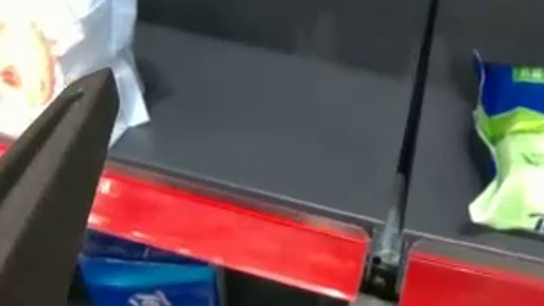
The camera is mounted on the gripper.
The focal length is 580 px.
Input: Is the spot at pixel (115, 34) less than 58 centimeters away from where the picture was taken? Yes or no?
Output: yes
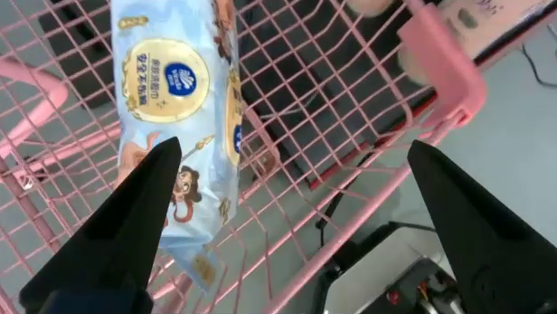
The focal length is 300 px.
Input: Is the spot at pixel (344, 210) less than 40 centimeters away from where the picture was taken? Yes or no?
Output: no
